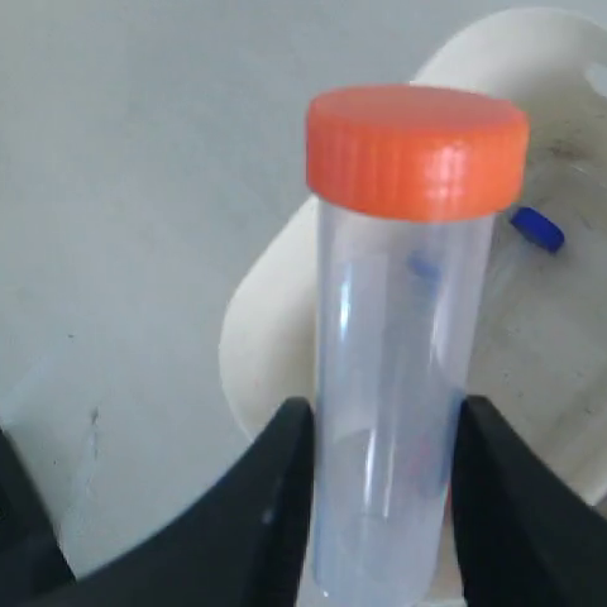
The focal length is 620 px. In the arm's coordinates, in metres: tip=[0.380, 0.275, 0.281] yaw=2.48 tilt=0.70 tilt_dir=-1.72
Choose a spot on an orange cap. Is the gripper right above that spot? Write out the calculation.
Orange cap: pixel (415, 152)
Spot straight below the gripper: (554, 438)
Offset right in the picture ≈ 0.022 m (as if seen from straight overhead; perspective puts the point's pixel left of the landing spot)
Offset up in the picture ≈ 0.037 m
Picture right, in the arm's axes = (cos(yaw), sin(yaw)) = (cos(2.48), sin(2.48)) = (-0.789, 0.614)
Picture up, in the arm's axes = (-sin(yaw), cos(yaw)) = (-0.614, -0.789)
Move = offset right × picture right + offset up × picture up = 0.022 × (-0.789, 0.614) + 0.037 × (-0.614, -0.789) = (-0.040, -0.016) m
Goal = tip + move = (0.380, 0.275) + (-0.040, -0.016) = (0.340, 0.259) m
Distance to move = √((-0.040)² + (-0.016)²) = 0.043 m
Lined up (within 0.02 m)? 0.043 ≥ 0.02, so no
